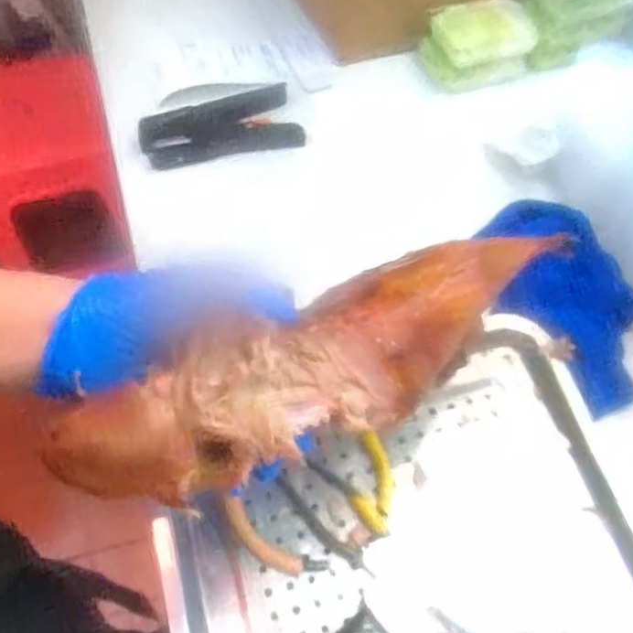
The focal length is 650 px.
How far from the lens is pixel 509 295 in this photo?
564 mm

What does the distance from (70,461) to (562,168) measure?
547 millimetres

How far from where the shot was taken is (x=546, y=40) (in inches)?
28.61

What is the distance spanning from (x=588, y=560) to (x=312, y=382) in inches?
10.90

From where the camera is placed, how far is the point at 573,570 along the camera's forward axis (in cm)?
46.9

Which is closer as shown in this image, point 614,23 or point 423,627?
point 423,627

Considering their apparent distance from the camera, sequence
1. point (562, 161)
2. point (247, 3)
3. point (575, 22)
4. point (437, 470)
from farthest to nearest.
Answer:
1. point (247, 3)
2. point (575, 22)
3. point (562, 161)
4. point (437, 470)

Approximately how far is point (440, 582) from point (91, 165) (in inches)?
38.47

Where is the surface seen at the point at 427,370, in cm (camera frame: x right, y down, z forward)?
(6.0, 2.9, 34.9)

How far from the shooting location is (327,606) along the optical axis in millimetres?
456

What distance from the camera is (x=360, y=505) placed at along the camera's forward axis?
0.487m

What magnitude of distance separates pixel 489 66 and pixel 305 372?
0.529 metres

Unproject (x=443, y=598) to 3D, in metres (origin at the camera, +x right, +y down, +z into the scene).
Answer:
(0.088, 0.196, 0.455)

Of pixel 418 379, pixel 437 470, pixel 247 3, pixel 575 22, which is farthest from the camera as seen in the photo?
pixel 247 3

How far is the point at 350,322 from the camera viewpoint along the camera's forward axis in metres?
0.338

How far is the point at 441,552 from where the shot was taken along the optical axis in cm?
47.5

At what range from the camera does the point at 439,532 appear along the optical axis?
48.4cm

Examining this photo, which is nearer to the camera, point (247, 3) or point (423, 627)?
point (423, 627)

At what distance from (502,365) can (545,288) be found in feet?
0.265

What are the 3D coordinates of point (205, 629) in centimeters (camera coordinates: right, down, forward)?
(-7.6, 21.5, 44.9)

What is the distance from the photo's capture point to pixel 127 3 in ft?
2.945

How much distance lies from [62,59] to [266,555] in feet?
3.484

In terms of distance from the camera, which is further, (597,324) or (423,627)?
(597,324)
